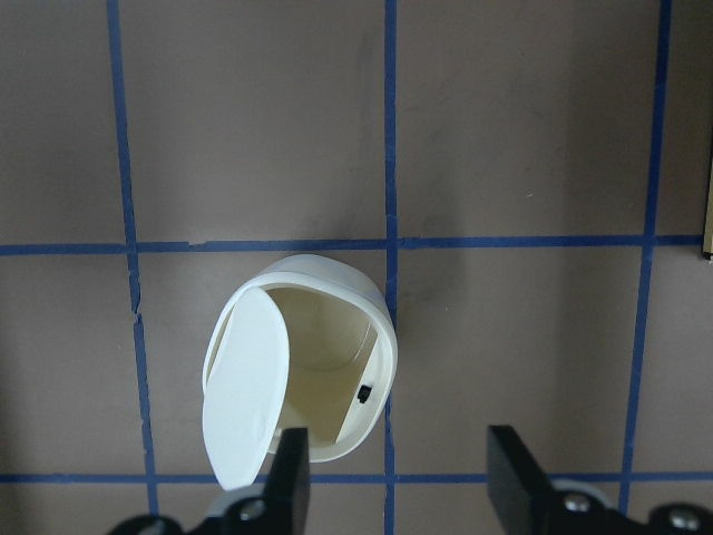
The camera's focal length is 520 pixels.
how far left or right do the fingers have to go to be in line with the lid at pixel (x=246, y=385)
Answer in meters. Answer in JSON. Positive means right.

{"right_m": -0.08}

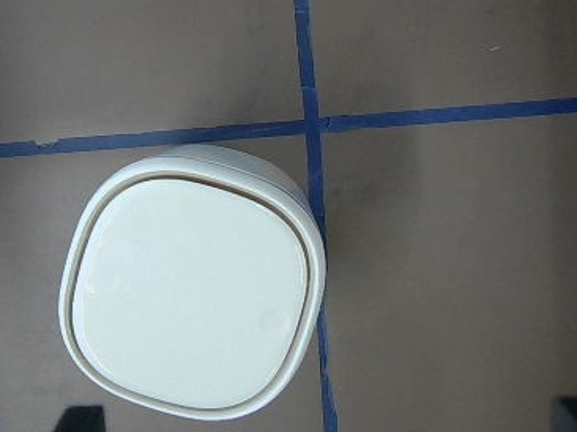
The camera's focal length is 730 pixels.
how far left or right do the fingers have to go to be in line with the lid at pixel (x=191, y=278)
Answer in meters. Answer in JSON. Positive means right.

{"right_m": -0.05}

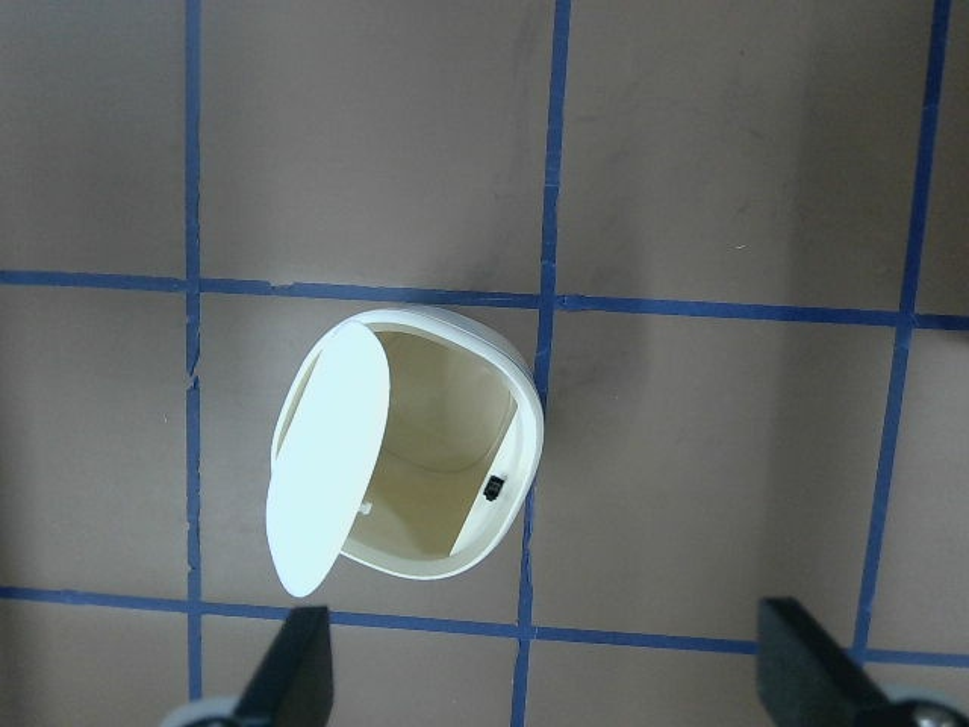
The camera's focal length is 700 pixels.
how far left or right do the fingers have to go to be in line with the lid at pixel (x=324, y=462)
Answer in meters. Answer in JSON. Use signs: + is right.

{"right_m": -0.09}

